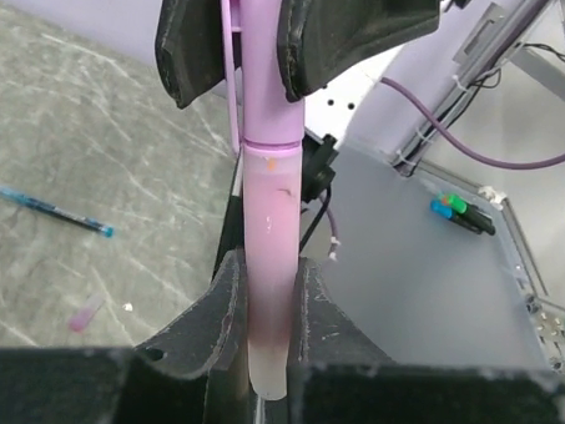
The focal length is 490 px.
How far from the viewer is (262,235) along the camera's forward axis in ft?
0.39

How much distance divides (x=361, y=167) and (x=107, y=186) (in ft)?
1.40

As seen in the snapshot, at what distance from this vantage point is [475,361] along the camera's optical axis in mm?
625

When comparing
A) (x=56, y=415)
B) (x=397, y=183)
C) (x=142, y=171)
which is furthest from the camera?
(x=397, y=183)

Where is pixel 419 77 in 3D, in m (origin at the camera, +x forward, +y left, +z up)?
(0.806, -0.230, 0.224)

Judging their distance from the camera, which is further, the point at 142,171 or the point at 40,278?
the point at 142,171

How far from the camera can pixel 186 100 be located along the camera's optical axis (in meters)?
0.10

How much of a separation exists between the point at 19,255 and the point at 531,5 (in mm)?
727

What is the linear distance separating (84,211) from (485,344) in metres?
0.54

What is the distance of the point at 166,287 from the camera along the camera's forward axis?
0.50 metres

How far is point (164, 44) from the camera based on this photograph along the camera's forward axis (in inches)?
3.81

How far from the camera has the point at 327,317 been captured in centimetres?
9.4

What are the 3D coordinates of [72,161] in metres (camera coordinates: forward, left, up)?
(0.556, 0.236, 0.057)

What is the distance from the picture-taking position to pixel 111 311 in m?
0.46

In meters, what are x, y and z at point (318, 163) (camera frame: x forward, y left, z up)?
(0.521, -0.039, 0.051)

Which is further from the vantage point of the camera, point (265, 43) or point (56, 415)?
point (265, 43)

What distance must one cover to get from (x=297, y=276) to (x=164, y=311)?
382 mm

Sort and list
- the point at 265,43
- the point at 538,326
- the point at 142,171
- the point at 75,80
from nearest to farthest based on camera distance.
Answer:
the point at 265,43, the point at 142,171, the point at 75,80, the point at 538,326

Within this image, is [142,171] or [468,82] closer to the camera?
[142,171]

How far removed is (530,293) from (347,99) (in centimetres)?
50.5

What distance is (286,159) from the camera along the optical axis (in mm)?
111

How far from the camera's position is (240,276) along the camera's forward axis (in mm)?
119

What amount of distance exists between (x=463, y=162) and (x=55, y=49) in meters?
0.76
